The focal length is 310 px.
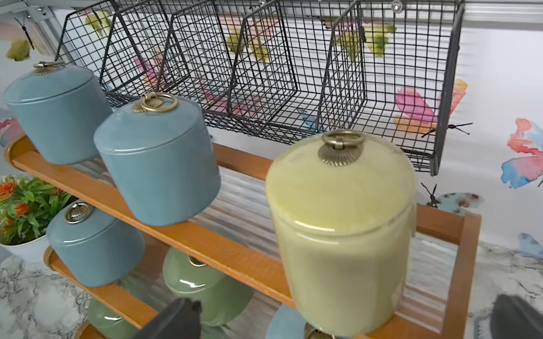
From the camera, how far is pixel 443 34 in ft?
1.082

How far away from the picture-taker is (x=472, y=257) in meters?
0.194

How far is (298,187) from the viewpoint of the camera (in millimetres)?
150

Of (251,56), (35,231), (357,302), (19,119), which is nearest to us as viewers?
(357,302)

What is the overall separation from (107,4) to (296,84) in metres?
0.338

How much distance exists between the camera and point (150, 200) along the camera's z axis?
10.40 inches

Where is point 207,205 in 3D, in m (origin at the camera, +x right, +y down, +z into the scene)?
(-0.051, 0.028, 0.289)

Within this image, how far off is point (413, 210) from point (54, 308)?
2.214 ft

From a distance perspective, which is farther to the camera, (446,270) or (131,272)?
(131,272)

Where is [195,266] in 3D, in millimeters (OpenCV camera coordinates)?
(-66, 83, 322)

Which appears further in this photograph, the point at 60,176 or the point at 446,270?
the point at 60,176

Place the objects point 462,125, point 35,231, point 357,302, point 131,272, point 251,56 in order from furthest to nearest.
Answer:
1. point 35,231
2. point 251,56
3. point 131,272
4. point 462,125
5. point 357,302

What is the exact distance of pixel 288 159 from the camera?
0.542 ft

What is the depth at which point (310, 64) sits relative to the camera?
17.68 inches

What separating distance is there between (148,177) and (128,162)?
1.6cm

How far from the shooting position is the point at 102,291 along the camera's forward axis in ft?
1.398

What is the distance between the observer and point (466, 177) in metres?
0.437

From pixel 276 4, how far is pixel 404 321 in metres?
0.370

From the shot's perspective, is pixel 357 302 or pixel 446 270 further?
pixel 446 270

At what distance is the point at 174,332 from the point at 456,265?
0.180 m

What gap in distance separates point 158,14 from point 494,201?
1.992 ft

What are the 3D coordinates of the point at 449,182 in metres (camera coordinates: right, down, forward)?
(0.287, 0.020, 0.459)

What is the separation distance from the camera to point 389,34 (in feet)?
1.221
